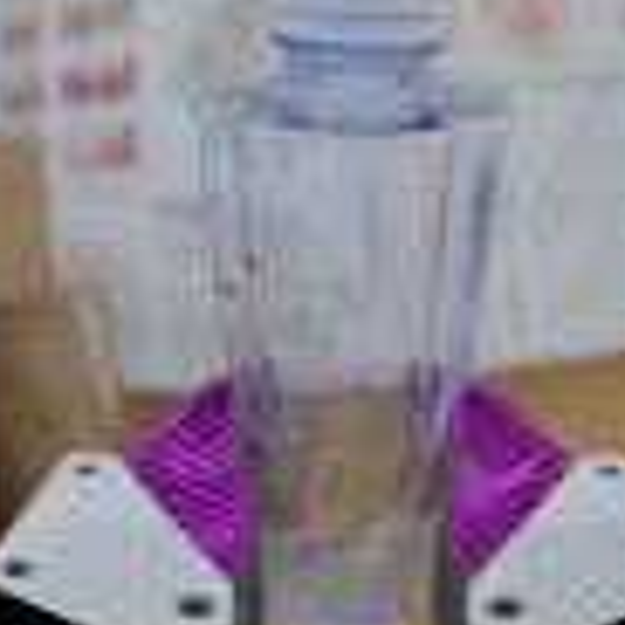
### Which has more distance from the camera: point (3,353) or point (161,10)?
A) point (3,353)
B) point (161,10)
B

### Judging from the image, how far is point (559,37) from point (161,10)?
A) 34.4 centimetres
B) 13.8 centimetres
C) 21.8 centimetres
A

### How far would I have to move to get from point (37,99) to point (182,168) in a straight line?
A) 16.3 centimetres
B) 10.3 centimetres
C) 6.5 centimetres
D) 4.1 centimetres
A

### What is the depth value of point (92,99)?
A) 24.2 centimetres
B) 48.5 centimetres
B

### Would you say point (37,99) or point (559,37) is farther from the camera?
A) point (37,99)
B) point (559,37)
A

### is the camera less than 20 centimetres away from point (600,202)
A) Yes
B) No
B

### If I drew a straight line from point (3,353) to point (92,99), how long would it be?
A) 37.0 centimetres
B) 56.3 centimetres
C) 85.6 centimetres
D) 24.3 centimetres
D

